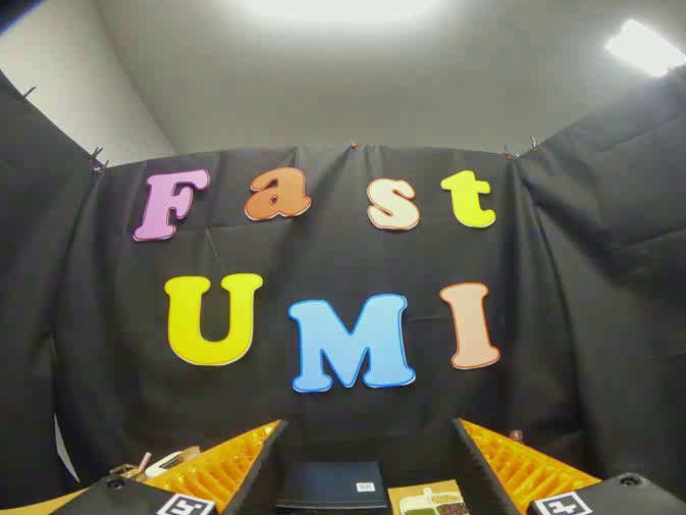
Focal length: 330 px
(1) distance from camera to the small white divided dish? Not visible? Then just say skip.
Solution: The depth is 21.0 in.
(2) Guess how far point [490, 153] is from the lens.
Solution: That's 51.1 in.
